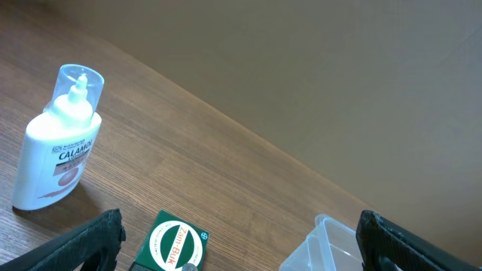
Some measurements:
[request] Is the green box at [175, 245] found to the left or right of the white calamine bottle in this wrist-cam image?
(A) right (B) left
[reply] A
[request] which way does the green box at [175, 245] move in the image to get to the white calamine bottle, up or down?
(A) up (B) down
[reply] A
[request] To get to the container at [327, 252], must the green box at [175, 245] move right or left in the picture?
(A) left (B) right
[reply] B
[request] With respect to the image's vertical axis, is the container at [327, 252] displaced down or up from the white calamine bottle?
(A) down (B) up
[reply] A
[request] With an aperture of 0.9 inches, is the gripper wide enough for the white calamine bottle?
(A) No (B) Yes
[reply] A
